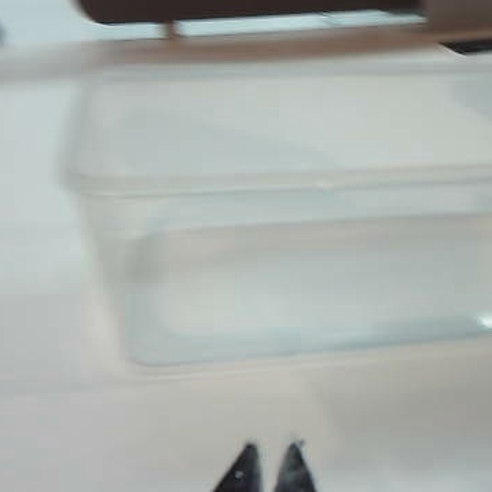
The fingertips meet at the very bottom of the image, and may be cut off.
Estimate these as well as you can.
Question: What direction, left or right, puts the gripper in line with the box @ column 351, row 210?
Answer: Right.

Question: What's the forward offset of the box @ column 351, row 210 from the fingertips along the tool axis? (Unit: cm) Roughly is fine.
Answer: About 32 centimetres.

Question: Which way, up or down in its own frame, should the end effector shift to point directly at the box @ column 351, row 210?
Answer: Down.

